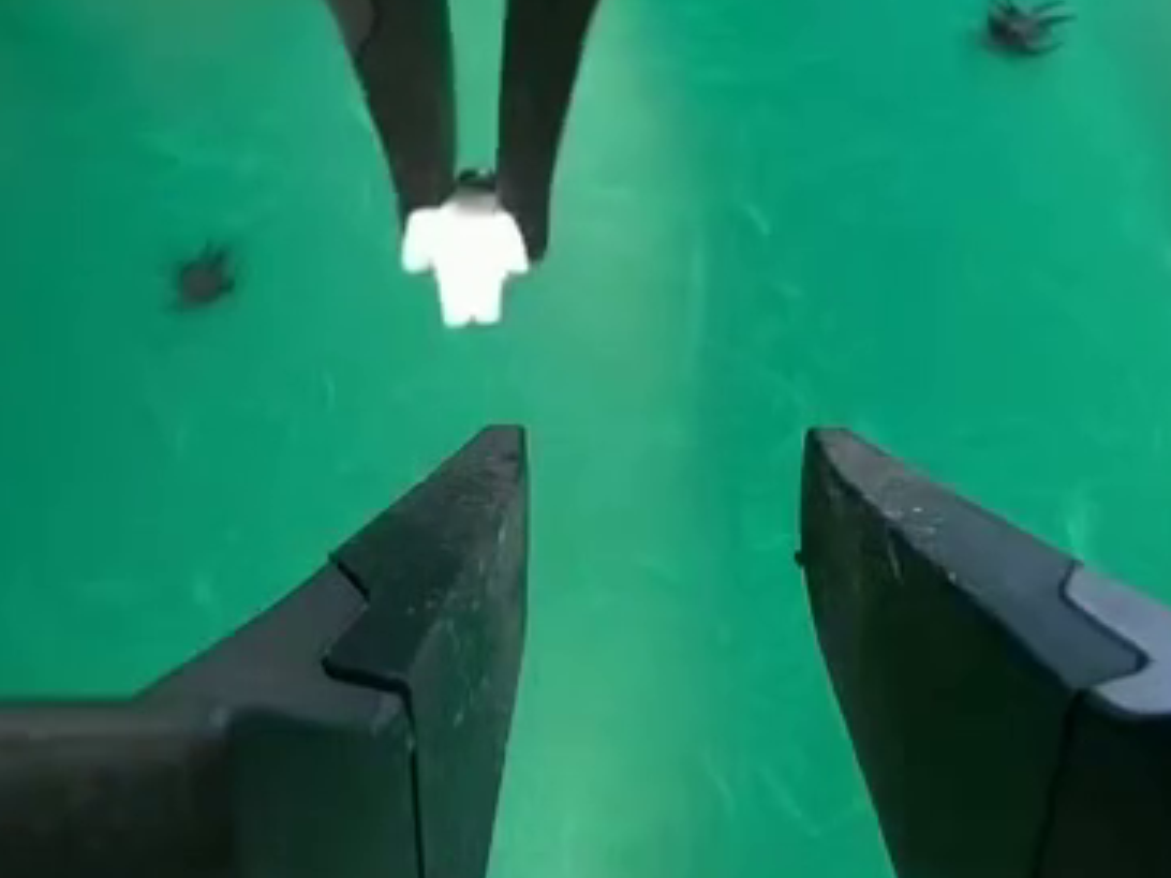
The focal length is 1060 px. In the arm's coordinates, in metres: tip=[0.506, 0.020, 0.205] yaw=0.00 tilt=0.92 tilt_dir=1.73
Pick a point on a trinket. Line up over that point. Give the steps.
Trinket: pixel (471, 258)
Where the gripper would land: (782, 762)
Gap right in the picture ≈ -0.034 m
Gap up in the picture ≈ 0.047 m
Picture right, in the arm's axes = (cos(yaw), sin(yaw)) = (cos(0.00), sin(0.00)) = (1.000, 0.000)
Picture up, in the arm's axes = (-sin(yaw), cos(yaw)) = (0.000, 1.000)
Move = gap right × picture right + gap up × picture up = -0.034 × (1.000, 0.000) + 0.047 × (0.000, 1.000) = (-0.034, 0.047) m
New position = tip + move = (0.506, 0.020) + (-0.034, 0.047) = (0.472, 0.067) m
Length of the move = √((-0.034)² + 0.047²) = 0.058 m
Already lined up (within 0.02 m)? 0.058 ≥ 0.02, so no
